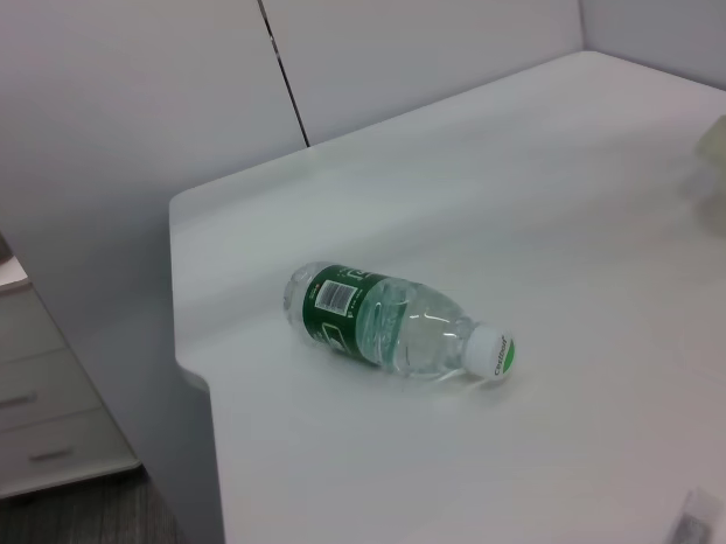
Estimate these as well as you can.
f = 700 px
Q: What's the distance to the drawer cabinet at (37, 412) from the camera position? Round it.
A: 148 cm
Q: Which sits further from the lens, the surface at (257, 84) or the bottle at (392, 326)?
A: the surface at (257, 84)
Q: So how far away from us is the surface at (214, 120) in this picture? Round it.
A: 88 cm
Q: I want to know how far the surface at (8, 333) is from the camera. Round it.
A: 138 cm
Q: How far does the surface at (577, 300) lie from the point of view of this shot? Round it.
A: 50 cm
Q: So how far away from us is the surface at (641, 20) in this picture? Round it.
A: 83 cm
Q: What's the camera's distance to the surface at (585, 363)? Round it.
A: 44 cm
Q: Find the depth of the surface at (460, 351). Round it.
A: 44 cm
